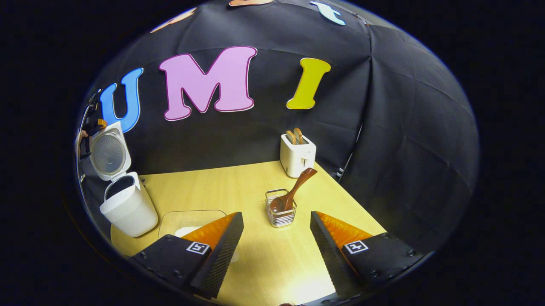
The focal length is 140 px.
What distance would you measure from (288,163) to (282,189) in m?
0.209

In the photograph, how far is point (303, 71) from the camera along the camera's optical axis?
0.463 metres

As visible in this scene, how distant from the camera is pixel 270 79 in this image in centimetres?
45.5

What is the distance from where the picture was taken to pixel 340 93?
0.580m

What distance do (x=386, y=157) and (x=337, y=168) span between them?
0.364 m

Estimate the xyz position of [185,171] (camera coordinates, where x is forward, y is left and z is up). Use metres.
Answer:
(0.621, 0.466, -0.085)

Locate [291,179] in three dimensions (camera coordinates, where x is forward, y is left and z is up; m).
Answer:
(0.621, -0.081, -0.118)

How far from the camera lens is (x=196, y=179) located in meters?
0.581

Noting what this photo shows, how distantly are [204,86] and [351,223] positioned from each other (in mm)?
741

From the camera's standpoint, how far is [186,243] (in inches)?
2.42

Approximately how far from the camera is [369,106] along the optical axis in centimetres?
58.1

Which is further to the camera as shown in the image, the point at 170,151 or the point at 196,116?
the point at 170,151

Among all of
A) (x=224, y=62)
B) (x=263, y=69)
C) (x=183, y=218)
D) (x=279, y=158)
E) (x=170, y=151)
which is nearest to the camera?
(x=183, y=218)

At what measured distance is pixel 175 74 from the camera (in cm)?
29.0

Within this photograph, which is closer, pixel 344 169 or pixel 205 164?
pixel 205 164

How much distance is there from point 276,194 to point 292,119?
16.26 inches

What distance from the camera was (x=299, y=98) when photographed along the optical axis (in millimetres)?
566
